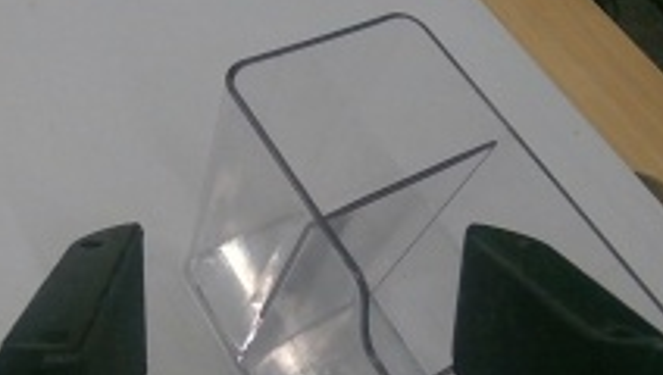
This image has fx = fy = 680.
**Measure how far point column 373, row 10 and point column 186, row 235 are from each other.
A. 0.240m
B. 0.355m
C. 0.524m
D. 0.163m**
D.

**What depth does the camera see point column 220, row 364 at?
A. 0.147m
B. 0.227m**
B.

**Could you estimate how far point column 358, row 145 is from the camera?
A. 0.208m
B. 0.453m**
A.

